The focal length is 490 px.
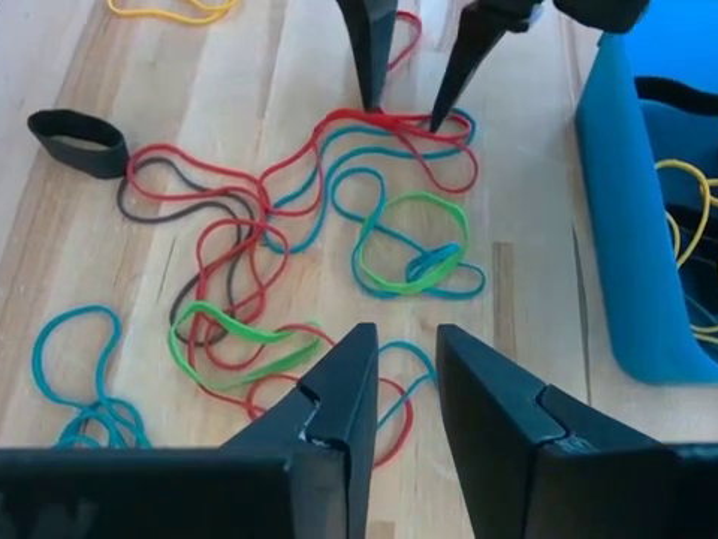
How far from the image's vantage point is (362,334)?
9.8cm

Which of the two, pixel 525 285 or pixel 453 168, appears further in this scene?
pixel 453 168

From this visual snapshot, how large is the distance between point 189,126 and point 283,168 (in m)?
0.062

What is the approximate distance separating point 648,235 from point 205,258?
20.4 cm

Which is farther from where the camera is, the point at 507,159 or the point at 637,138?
the point at 507,159

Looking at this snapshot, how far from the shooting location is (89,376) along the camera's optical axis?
0.228 meters

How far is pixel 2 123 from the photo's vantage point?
0.919 ft

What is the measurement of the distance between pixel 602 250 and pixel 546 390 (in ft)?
0.653

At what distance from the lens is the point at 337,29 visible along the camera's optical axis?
309mm

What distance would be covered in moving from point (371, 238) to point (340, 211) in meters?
0.023

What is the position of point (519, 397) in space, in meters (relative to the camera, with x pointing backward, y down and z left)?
(-0.071, 0.019, -0.024)

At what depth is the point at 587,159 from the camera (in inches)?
10.38

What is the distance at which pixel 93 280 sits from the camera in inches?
9.66

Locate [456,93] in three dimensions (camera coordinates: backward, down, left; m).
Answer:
(-0.248, -0.090, -0.051)

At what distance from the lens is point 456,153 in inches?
10.80

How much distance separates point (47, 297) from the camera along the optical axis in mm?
242

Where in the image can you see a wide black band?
[80,141]

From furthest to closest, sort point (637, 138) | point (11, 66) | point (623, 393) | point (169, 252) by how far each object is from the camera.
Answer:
point (11, 66) → point (169, 252) → point (623, 393) → point (637, 138)
